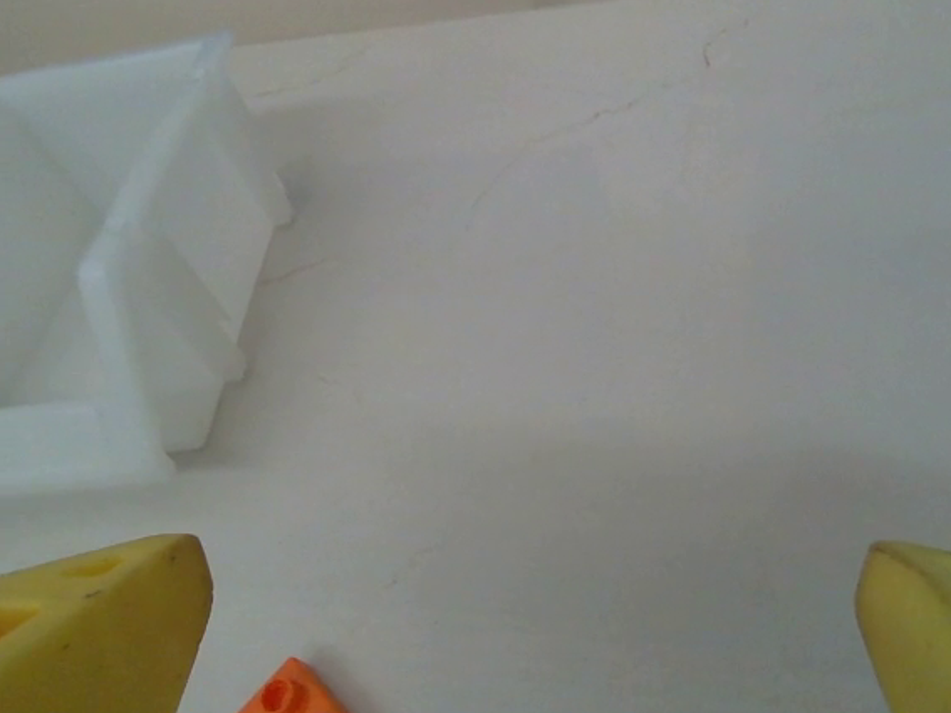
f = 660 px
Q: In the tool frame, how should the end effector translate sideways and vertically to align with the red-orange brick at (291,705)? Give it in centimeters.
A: Move the gripper 6.0 centimeters to the left and 8.4 centimeters down.
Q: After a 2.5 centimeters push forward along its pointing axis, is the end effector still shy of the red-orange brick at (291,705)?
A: Yep.
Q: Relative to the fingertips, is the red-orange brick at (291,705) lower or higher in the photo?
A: In the photo, the red-orange brick at (291,705) appears lower than the fingertips.
